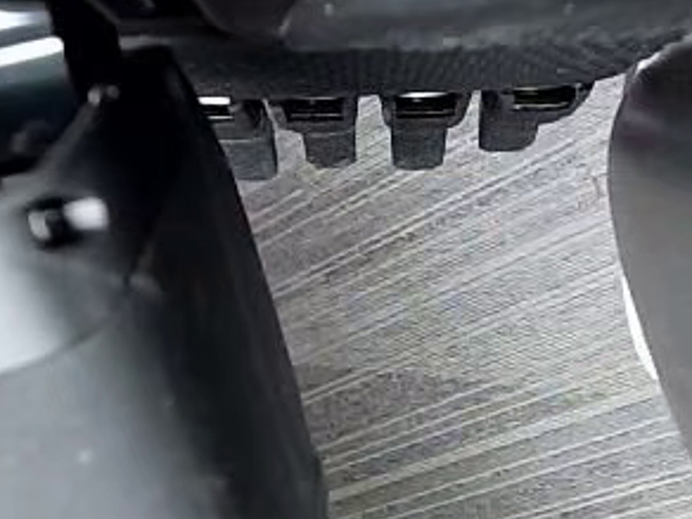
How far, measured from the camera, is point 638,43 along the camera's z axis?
0.226 feet

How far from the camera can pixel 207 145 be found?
0.223 ft

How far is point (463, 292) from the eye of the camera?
25.52 inches

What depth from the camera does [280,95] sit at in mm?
99

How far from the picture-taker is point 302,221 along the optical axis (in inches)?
26.95

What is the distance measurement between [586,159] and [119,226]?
1.934ft

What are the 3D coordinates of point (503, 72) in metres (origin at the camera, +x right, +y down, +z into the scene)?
(0.018, -0.021, 0.083)

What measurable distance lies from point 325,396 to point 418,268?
168 millimetres

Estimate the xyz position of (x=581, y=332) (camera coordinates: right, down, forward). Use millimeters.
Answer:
(207, 66, 621)

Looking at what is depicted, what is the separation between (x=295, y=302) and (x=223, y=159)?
63.6cm

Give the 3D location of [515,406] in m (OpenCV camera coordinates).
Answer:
(0.157, 0.138, 0.655)

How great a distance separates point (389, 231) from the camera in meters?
0.66

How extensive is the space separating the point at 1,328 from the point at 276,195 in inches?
25.61

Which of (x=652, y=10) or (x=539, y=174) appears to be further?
(x=539, y=174)

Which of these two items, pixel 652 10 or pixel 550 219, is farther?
pixel 550 219

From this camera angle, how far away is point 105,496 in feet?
0.15

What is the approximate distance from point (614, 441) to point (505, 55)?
2.068 feet

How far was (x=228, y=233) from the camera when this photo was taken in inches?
2.53

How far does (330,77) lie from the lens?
0.278 ft

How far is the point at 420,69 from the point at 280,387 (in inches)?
1.56

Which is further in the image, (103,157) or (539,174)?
(539,174)
